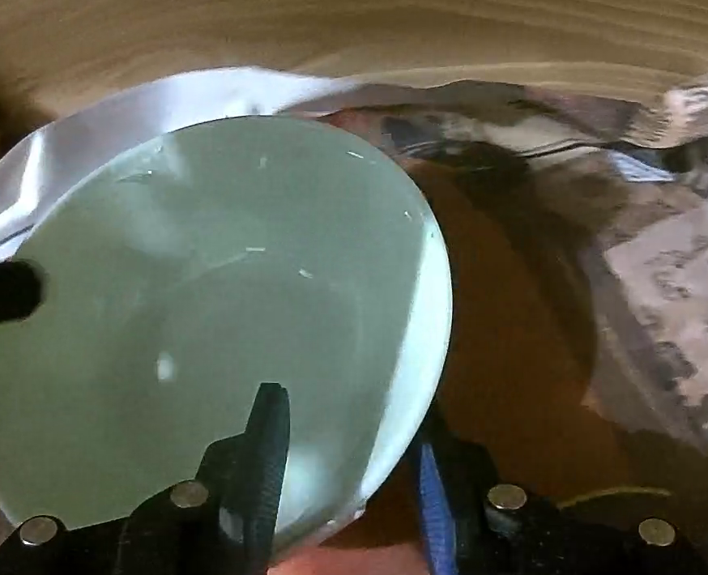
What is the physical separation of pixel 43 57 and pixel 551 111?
311mm

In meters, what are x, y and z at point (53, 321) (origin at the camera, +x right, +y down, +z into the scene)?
(-0.106, 0.013, 0.154)

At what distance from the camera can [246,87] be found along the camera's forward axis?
0.856ft

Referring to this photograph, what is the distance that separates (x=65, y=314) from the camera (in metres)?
0.16

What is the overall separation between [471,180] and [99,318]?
17.4 centimetres

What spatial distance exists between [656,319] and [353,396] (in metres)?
0.12

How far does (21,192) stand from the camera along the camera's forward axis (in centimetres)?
23.4

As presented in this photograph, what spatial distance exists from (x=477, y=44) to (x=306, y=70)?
92mm

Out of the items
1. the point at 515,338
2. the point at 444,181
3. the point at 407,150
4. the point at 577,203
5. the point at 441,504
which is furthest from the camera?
the point at 407,150

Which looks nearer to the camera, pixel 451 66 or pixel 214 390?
pixel 214 390

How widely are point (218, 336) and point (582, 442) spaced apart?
0.12 m

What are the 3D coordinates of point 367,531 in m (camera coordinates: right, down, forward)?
(0.004, 0.069, 0.129)

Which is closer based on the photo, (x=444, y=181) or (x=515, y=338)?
(x=515, y=338)

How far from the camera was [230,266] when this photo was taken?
0.17 metres

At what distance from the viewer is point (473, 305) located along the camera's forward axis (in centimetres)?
17.8

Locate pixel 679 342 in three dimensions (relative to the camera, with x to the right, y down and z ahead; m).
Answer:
(0.118, 0.020, 0.152)

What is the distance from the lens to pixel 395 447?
0.10 metres

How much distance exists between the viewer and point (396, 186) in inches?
5.25

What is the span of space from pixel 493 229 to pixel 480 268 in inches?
0.93

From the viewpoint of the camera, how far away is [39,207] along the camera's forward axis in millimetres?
247

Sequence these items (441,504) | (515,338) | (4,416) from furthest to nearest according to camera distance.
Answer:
(515,338), (4,416), (441,504)

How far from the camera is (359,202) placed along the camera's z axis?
14.4cm
